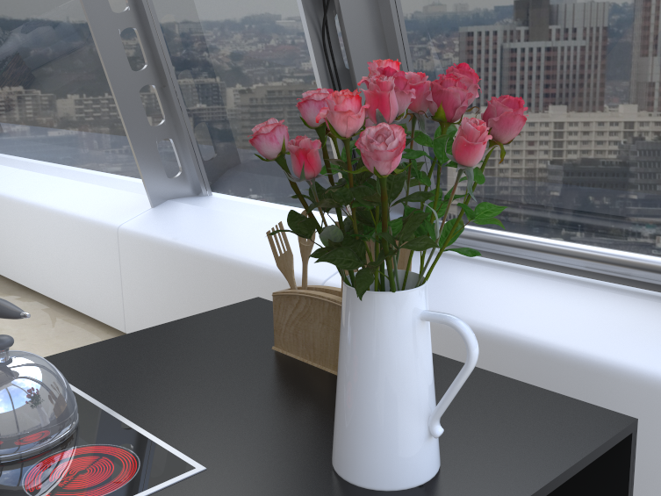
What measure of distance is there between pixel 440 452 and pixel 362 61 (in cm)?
183

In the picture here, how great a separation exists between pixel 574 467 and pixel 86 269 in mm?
3619

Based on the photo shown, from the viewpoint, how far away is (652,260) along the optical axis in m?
2.35

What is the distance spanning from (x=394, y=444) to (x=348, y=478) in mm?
93

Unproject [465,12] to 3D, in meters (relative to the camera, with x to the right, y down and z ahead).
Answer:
(0.45, -0.78, 2.55)

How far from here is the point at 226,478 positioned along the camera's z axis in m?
1.15

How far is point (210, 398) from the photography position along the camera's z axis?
1419 mm

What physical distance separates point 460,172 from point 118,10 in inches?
139

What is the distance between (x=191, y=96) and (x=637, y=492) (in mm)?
2773

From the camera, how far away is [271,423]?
1.32m

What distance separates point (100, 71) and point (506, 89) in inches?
109

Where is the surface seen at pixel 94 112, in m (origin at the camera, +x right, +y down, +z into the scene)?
(-1.46, -0.84, 4.79)

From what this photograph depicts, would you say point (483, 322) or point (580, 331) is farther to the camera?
point (483, 322)

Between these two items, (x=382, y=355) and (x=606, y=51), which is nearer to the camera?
(x=382, y=355)

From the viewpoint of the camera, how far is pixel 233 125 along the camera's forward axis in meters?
3.79

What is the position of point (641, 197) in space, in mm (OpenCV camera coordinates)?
(963, -156, 2418)

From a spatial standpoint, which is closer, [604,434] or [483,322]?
[604,434]

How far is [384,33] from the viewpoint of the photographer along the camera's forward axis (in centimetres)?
281

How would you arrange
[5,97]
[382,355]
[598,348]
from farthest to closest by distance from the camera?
1. [5,97]
2. [598,348]
3. [382,355]

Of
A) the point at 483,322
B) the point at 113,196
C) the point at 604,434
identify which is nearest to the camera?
the point at 604,434

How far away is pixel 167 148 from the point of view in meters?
4.36

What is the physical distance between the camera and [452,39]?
2643 mm

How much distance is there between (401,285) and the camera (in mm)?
1171
